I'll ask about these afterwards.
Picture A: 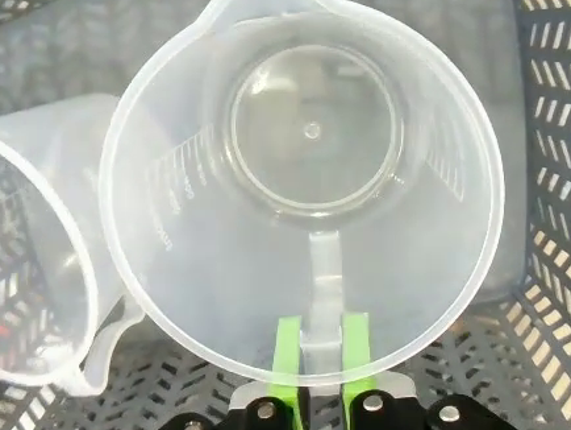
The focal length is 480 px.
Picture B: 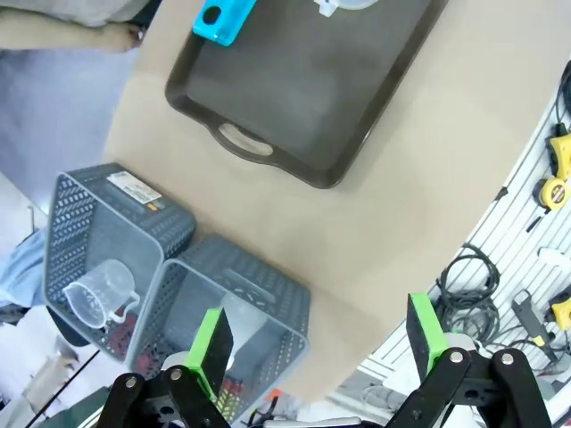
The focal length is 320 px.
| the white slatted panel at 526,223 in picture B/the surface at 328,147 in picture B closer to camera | surface at 328,147 in picture B |
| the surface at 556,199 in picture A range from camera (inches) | 8 |
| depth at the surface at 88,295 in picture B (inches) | 21 |
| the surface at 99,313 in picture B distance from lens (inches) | 20 |
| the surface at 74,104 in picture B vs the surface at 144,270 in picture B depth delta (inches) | 37 |
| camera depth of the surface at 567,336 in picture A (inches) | 7 |
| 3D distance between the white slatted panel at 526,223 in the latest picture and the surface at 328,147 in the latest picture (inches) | 18 |
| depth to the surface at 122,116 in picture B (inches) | 19 |
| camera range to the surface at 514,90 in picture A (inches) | 8 |
